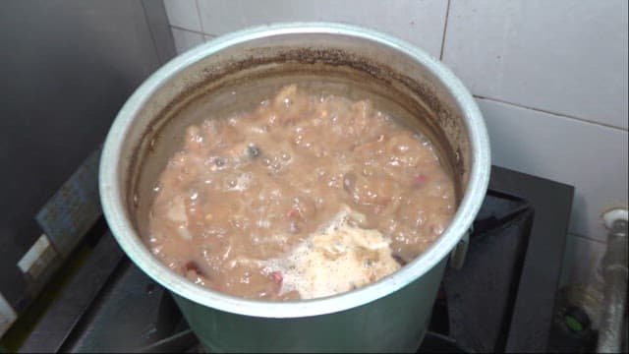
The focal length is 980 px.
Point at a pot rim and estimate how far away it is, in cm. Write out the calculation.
Pixel: (303, 305)
Opposite edges: (102, 196), (488, 163)
Size in the image = √((488 - 102)² + (196 - 163)²) = 387 px
Actual size ≈ 30.0 cm
Depth = focal length × actual size / size in the image = 980 × 30.0 / 387 = 76.0 cm
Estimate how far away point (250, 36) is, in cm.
86.3
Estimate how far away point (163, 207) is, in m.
0.863
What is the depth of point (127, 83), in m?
1.011
